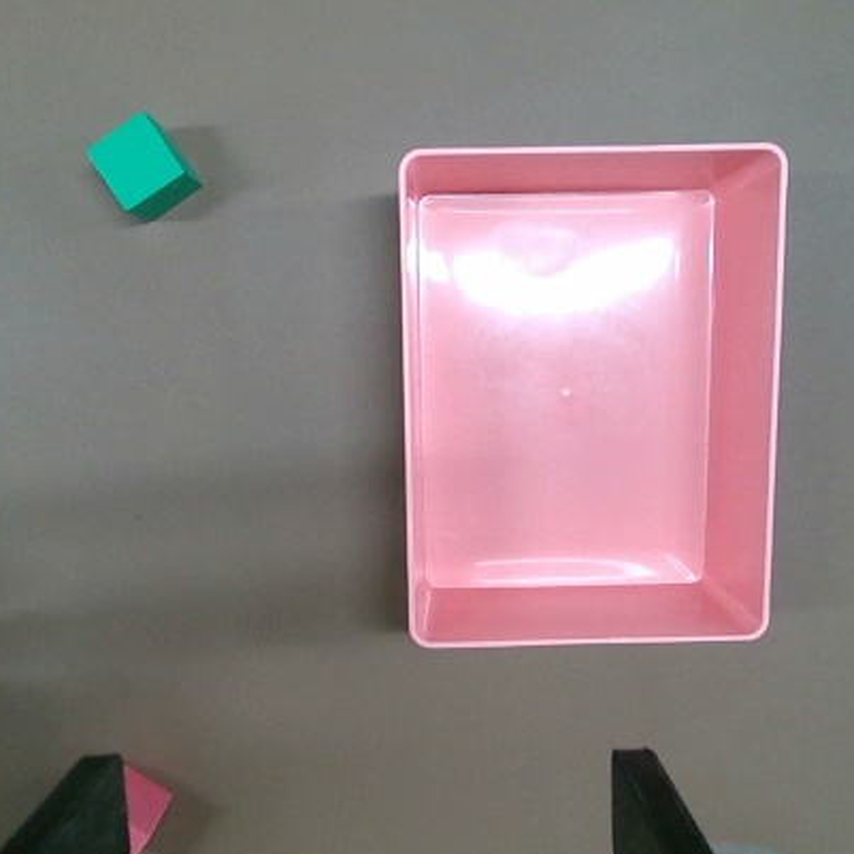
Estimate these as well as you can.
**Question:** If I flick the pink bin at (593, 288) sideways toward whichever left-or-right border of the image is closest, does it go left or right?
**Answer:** right

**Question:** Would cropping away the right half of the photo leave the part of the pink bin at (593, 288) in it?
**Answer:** no

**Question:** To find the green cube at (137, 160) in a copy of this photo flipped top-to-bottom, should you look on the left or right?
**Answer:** left

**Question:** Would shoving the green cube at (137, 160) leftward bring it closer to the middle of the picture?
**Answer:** no

